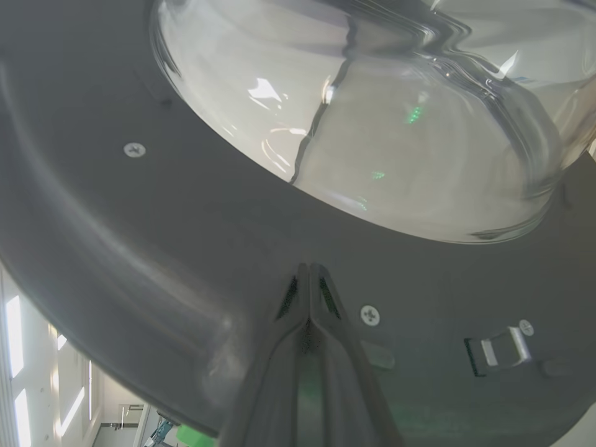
the spot at 458,429 observed depth (cm) = 10.2
distance the spot at 108,179 to the spot at 94,248 (cm) = 2.5
the spot at 125,176 range from camera (cm) = 10.9
nearer the camera, the spot at 94,248 or the spot at 372,292 = spot at 94,248
